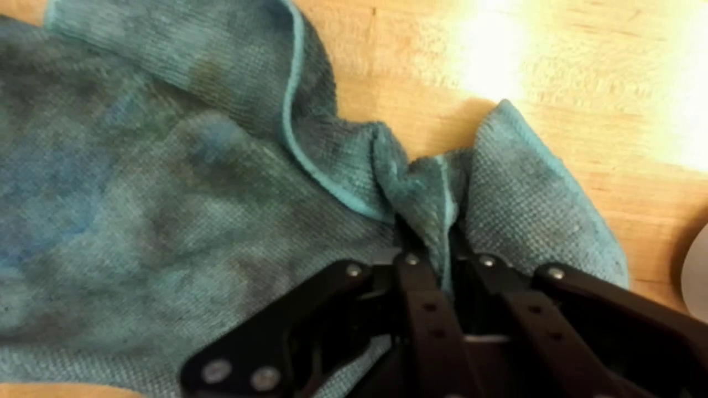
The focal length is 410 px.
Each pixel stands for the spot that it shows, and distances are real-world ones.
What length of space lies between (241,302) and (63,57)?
120mm

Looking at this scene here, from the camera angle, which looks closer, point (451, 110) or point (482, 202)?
point (482, 202)

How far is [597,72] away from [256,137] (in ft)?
0.468

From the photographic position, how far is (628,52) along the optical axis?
166mm

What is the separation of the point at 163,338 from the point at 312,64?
128 mm

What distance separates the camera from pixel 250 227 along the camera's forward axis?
169mm

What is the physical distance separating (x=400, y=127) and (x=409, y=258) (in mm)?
65

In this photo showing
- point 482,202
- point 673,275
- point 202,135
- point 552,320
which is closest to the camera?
point 552,320

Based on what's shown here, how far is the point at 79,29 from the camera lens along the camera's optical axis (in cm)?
16.1

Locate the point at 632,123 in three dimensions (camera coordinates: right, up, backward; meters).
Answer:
(0.118, 0.033, -0.173)

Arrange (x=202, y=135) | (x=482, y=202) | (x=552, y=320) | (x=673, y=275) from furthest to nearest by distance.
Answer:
(x=673, y=275) > (x=202, y=135) > (x=482, y=202) > (x=552, y=320)

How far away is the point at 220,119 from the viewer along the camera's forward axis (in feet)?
0.532

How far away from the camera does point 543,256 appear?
13.3 centimetres

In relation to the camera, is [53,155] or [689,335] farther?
[53,155]

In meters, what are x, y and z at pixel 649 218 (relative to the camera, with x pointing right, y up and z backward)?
(0.134, -0.008, -0.185)

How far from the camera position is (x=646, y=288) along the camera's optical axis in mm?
194

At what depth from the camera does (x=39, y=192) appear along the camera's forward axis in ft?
0.553

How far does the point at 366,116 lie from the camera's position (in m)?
0.168

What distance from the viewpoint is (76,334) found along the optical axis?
0.172 m

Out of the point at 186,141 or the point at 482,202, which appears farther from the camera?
the point at 186,141

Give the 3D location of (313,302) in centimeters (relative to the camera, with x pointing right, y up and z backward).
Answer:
(-1.1, -2.6, -10.3)

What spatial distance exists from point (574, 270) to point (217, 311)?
0.437 feet
